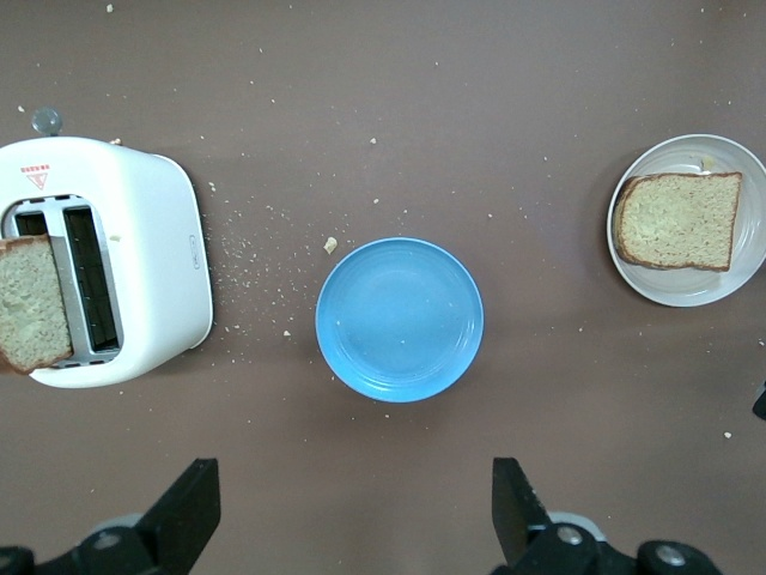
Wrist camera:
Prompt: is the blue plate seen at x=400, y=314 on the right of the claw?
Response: yes

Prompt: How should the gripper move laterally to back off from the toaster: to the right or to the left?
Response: right

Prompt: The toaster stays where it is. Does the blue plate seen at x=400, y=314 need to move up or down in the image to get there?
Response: up

